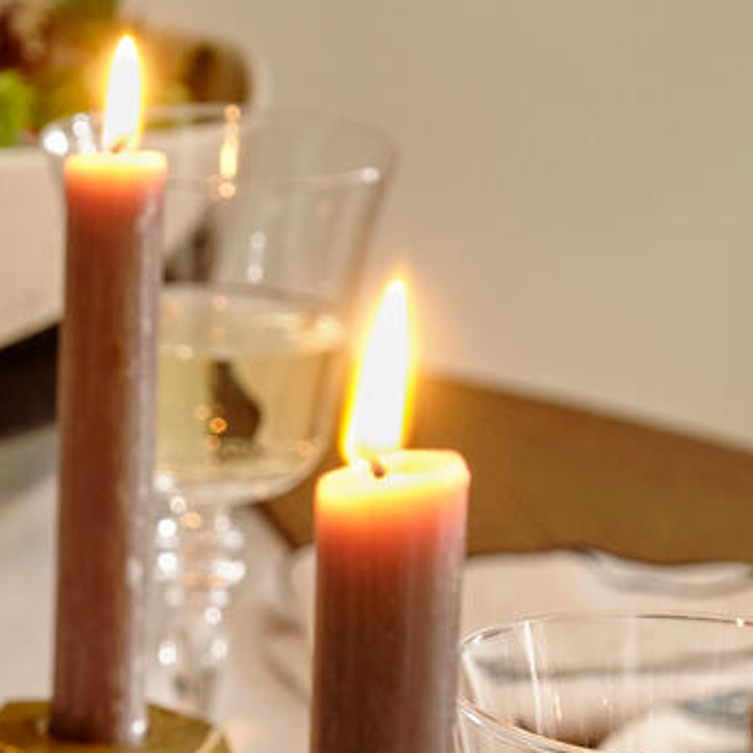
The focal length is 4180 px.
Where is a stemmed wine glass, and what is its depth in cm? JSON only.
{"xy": [244, 336], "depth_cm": 99.8}
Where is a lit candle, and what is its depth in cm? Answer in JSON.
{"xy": [379, 745], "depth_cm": 64.6}
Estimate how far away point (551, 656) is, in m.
0.72
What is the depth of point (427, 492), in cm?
63.8
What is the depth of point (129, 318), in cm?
81.4
